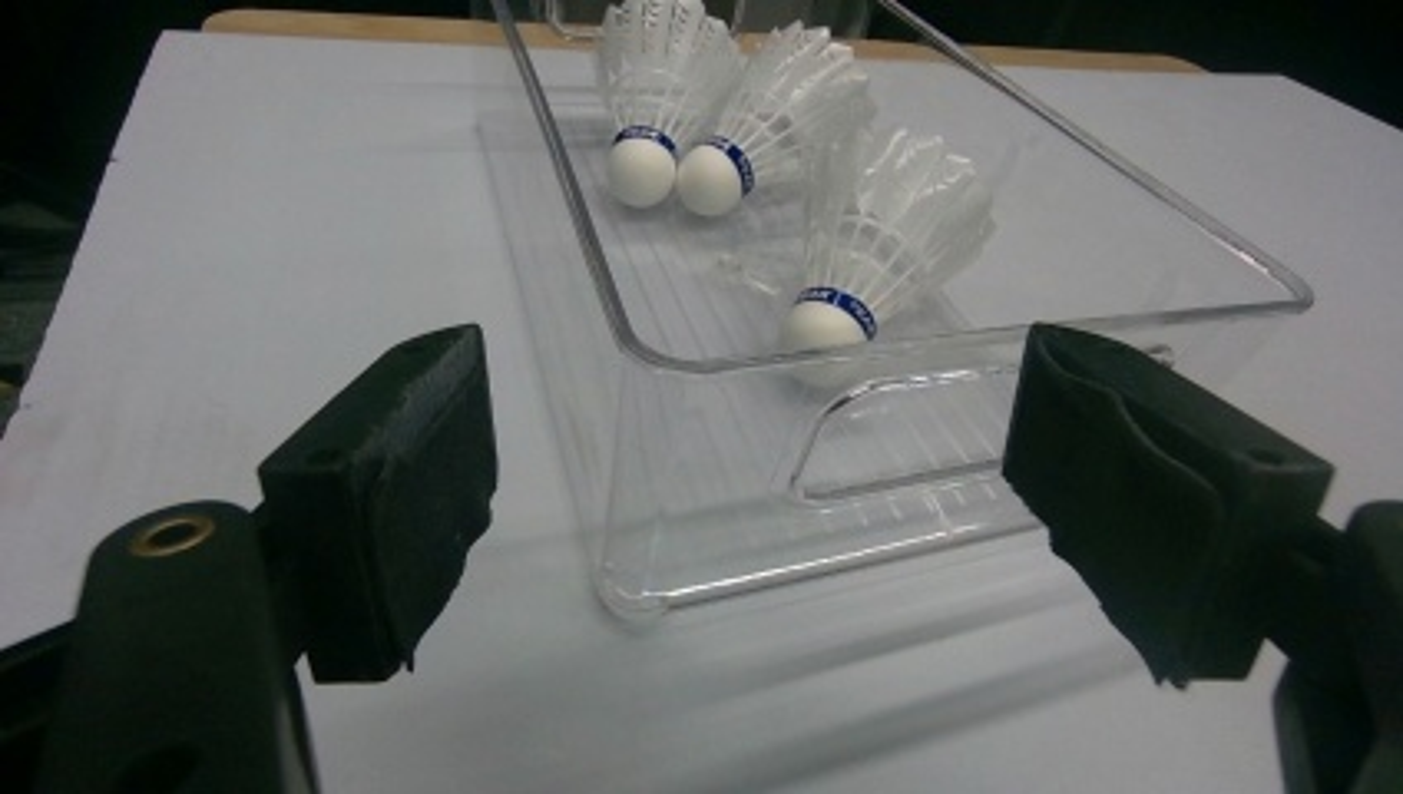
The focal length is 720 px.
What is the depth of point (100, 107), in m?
1.107
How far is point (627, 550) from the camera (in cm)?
14.5
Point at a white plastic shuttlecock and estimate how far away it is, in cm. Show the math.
Position in the image: (795, 107)
Opposite edges: (679, 196), (848, 52)
Apparent size = √((848 − 679)² + (196 − 52)²) = 222 px
Physical size ≈ 8.5 cm
Distance = focal length × physical size / apparent size = 720 × 8.5 / 222 = 27.6 cm
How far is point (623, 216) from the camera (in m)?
0.275
